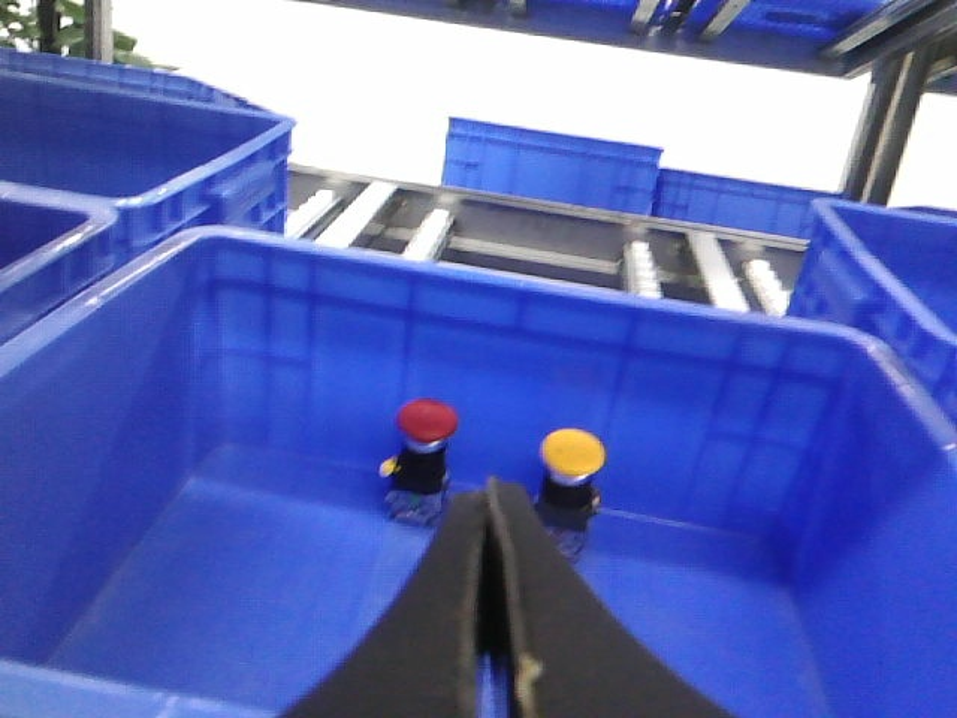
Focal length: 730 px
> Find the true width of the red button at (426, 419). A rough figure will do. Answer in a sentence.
It's about 4 centimeters across.
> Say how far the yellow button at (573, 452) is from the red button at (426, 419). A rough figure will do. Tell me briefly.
Close to 9 centimeters.
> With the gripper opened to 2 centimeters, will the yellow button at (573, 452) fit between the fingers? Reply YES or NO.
NO
